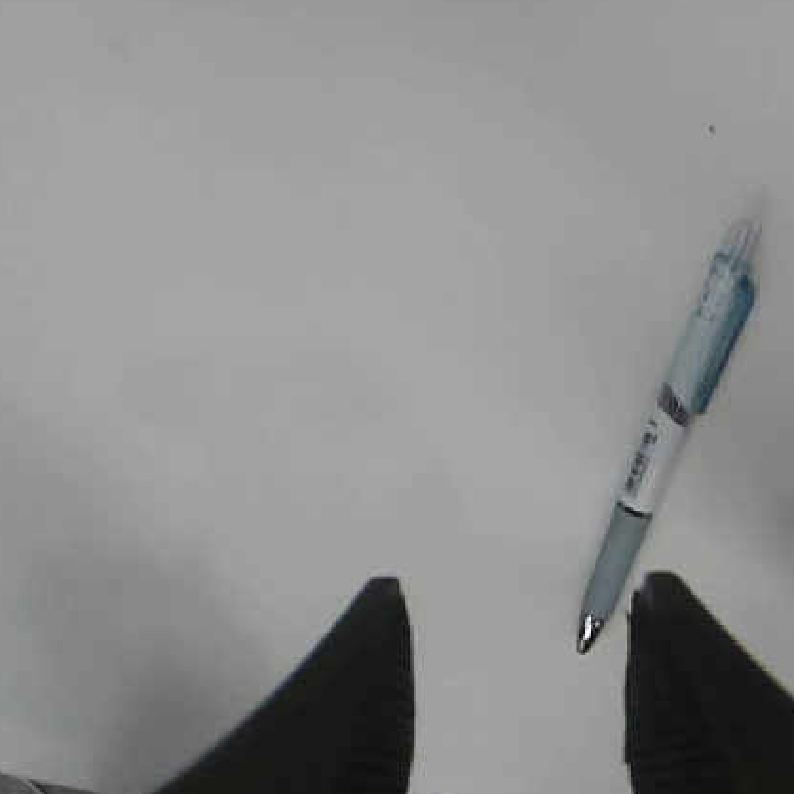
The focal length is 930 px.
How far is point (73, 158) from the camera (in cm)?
33.2
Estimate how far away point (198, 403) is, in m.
0.340
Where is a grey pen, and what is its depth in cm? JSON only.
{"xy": [728, 295], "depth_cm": 27.3}
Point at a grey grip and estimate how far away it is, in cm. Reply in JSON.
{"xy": [625, 529], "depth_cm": 29.5}
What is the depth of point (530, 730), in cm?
33.5
